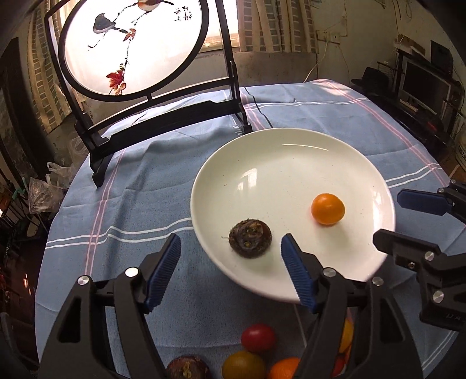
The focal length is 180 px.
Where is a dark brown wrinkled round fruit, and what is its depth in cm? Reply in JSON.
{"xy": [250, 238], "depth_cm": 16.6}
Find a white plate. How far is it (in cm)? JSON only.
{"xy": [267, 175], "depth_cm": 24.9}
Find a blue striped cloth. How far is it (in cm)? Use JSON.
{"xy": [104, 229], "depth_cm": 22.9}
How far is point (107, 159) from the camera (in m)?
0.361
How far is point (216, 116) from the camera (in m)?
0.351
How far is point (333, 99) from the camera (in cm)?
41.8
